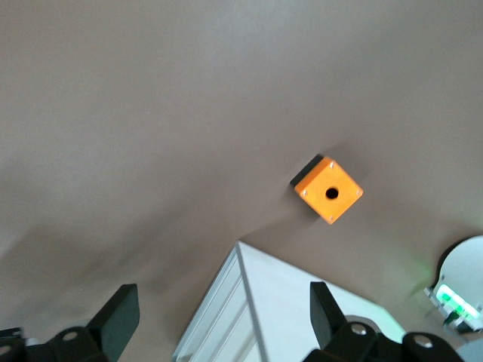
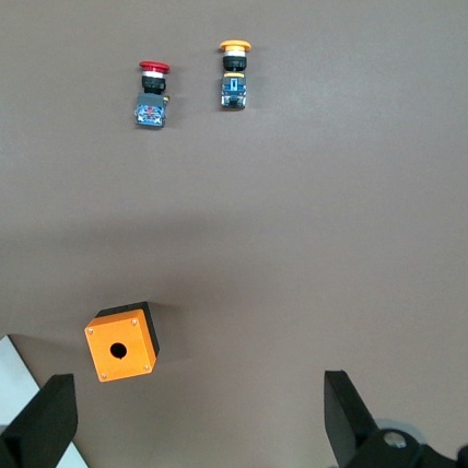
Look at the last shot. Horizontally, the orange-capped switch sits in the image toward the left.
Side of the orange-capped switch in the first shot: right.
